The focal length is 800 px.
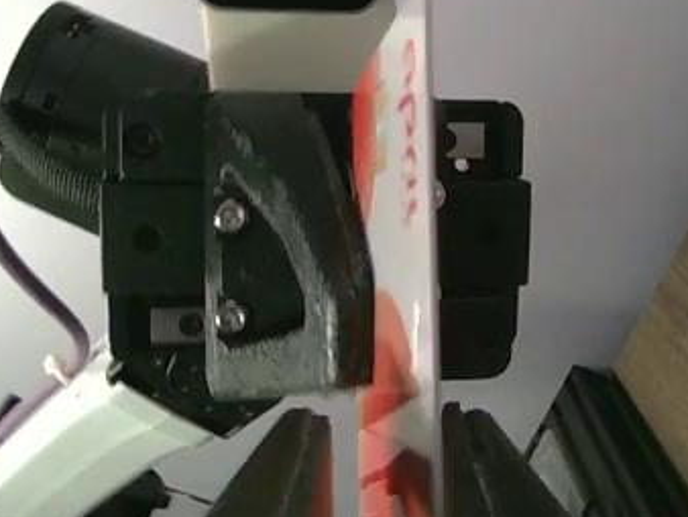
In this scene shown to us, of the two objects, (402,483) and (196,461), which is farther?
(196,461)

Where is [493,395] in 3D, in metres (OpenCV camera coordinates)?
(0.153, 0.138, 0.824)

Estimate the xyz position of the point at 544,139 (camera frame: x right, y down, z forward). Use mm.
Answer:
(183, -109, 713)

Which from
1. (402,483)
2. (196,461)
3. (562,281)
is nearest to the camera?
(402,483)

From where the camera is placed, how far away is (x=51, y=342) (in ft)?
2.529

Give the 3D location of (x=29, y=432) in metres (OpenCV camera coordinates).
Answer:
(-0.153, 0.084, 0.402)

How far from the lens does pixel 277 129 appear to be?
153mm

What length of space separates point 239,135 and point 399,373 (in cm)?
7.1

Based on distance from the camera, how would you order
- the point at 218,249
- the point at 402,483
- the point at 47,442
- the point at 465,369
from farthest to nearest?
1. the point at 47,442
2. the point at 465,369
3. the point at 218,249
4. the point at 402,483

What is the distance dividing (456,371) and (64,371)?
25.7 centimetres

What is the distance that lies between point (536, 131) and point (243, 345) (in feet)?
1.957

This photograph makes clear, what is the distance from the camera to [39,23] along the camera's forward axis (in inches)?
9.66

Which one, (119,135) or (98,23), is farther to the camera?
(98,23)

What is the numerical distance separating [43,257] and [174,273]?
56.5 cm

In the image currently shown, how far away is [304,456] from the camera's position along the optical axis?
3.40 inches

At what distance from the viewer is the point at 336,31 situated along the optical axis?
182 millimetres

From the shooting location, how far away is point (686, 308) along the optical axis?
2.077 feet

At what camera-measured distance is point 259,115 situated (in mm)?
159

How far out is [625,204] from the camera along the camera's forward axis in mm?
732

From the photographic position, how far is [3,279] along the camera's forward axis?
0.740 meters

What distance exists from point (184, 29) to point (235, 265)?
0.496 m

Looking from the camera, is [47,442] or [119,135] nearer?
[119,135]

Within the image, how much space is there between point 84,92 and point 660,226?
623 mm
